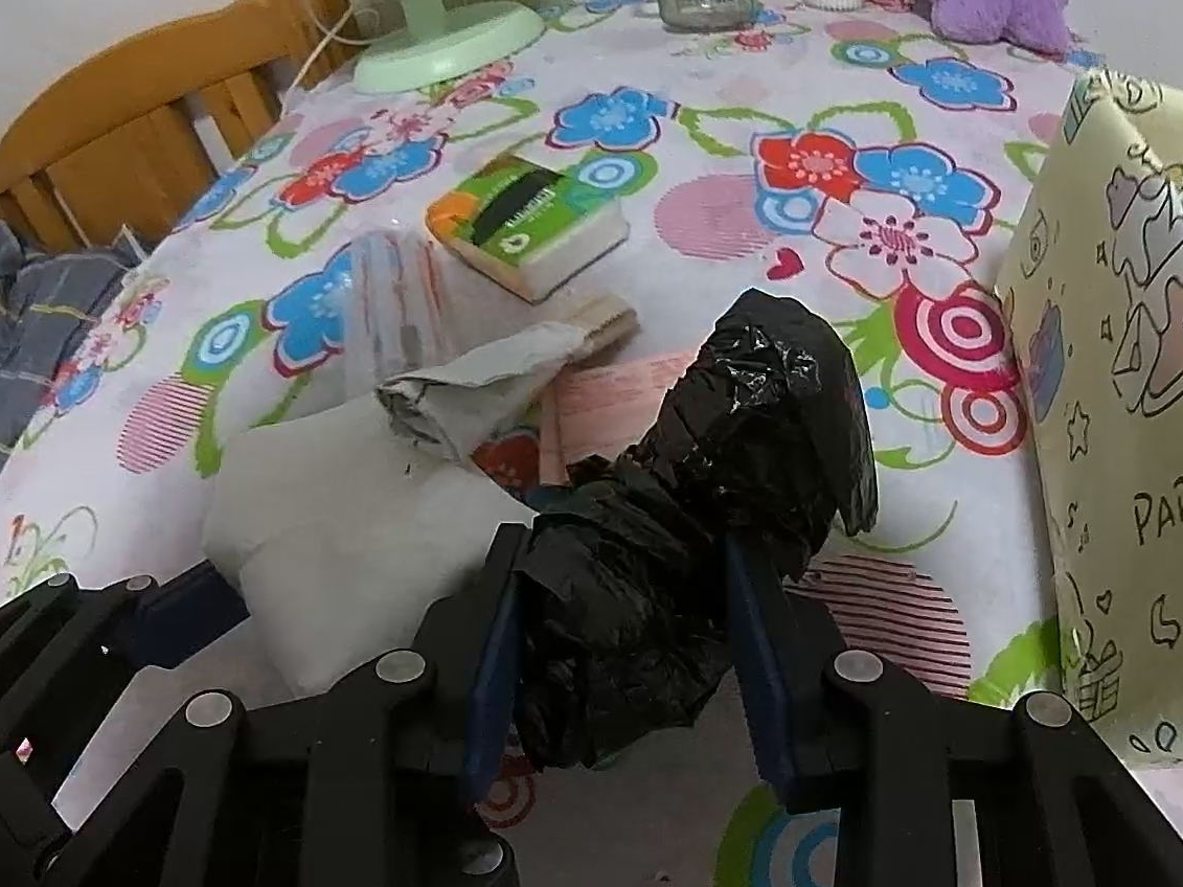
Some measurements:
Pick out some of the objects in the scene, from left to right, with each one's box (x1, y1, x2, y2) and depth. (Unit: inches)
white plastic bag: [203, 393, 533, 696], 5.3 in
pink paper: [541, 350, 695, 469], 7.6 in

